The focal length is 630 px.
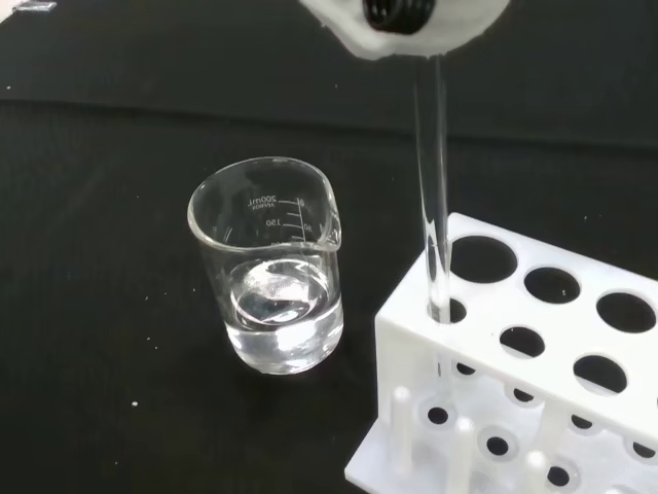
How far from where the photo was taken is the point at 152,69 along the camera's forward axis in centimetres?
58.3

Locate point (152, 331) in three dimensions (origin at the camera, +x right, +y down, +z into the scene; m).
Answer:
(-0.104, 0.049, 0.366)

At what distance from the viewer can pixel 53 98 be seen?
559mm

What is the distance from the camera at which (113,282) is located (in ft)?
1.300

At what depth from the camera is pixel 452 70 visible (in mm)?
541

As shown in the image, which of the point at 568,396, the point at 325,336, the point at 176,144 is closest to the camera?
the point at 568,396

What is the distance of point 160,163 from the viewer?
48.1 centimetres

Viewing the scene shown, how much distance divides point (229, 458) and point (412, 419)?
9.9 centimetres

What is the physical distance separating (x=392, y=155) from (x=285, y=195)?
162 mm

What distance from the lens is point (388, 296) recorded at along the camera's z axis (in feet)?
1.218

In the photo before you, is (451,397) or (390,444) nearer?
(390,444)

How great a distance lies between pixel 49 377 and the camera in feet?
1.148

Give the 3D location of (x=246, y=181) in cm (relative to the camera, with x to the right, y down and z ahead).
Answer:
(-4.3, -3.4, 31.7)

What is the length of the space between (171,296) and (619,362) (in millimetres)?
255

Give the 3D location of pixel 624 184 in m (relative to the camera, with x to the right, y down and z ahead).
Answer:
(0.195, -0.042, 0.423)

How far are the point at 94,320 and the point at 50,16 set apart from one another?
45.1 cm

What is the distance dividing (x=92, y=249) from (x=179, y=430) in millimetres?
157

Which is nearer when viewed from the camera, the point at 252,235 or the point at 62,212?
the point at 252,235

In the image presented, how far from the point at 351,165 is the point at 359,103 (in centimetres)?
8.2

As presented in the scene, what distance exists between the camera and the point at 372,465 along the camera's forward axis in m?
0.295

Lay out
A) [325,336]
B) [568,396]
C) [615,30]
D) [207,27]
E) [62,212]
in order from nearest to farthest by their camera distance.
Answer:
[568,396], [325,336], [62,212], [615,30], [207,27]

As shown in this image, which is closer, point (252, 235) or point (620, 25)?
point (252, 235)

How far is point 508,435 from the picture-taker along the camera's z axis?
302 mm
